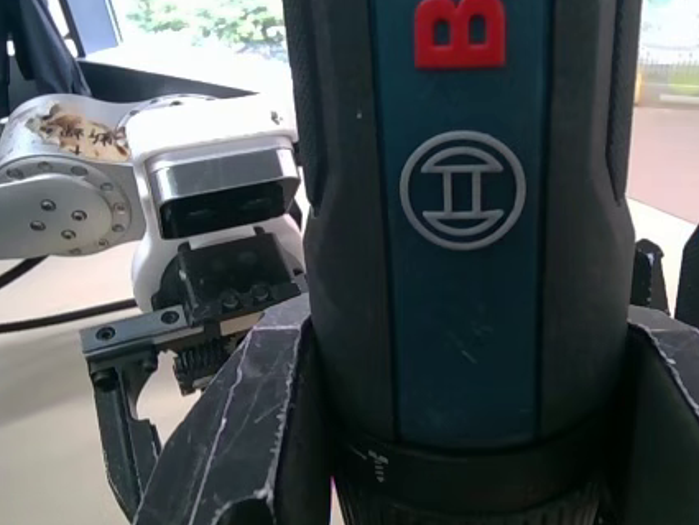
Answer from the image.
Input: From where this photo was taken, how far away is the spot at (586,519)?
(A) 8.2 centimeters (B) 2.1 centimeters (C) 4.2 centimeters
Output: A
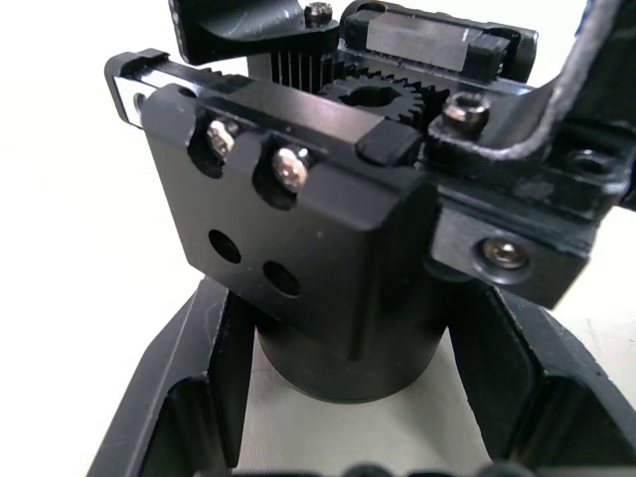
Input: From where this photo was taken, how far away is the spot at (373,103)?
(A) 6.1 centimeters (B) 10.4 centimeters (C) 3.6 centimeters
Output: A
